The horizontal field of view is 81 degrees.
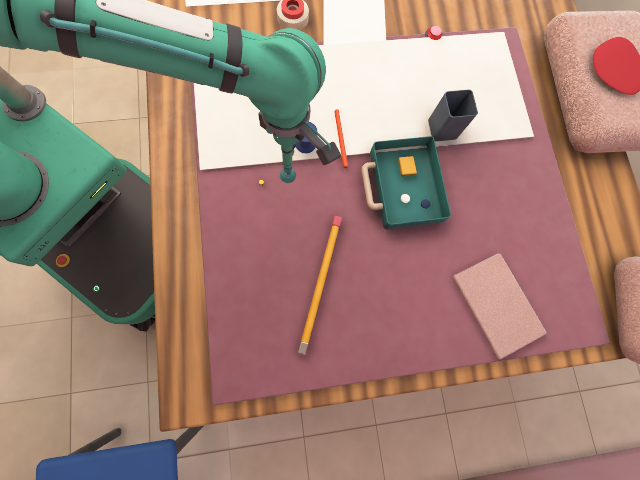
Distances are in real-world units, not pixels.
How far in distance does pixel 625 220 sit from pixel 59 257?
1.793m

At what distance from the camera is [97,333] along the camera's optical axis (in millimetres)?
1547

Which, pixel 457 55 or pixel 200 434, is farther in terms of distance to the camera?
pixel 200 434

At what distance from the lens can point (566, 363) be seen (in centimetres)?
89.9

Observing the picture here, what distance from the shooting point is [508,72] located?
106.1cm

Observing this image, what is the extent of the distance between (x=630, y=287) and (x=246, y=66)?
0.994 metres

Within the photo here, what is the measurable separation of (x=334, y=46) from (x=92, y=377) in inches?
60.33

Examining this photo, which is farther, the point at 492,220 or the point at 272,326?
the point at 492,220

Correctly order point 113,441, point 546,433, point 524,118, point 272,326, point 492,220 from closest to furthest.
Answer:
point 272,326, point 492,220, point 524,118, point 113,441, point 546,433

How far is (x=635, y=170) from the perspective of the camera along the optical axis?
1712mm

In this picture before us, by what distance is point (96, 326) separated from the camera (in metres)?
1.553

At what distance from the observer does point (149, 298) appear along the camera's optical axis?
4.394ft

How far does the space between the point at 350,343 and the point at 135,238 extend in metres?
0.948

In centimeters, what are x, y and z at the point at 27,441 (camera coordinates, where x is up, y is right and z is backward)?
(-78.0, -113.3, -144.2)

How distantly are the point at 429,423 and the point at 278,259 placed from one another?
110.5cm

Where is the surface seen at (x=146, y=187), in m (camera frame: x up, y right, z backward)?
(0.202, -0.667, -1.432)

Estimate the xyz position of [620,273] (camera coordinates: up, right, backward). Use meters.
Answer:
(-0.082, 0.734, -0.910)

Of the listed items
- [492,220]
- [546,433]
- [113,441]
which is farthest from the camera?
[546,433]

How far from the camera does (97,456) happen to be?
104.3cm

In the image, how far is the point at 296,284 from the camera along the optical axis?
89.6 cm

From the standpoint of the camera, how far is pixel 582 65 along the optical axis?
98.4 cm

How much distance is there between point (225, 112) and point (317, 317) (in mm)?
582

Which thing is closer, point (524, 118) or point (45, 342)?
point (524, 118)
